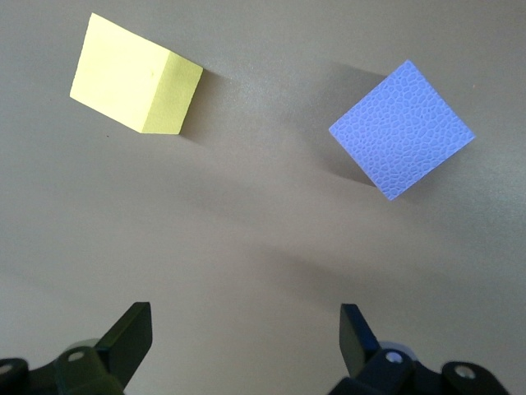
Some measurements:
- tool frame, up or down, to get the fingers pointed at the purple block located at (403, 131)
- Up
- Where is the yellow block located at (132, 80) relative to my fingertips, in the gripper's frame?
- Left 0.081 meters, up 0.140 meters, forward 0.065 meters
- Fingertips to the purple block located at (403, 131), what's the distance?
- 0.141 meters
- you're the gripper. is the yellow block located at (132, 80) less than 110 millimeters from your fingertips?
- No
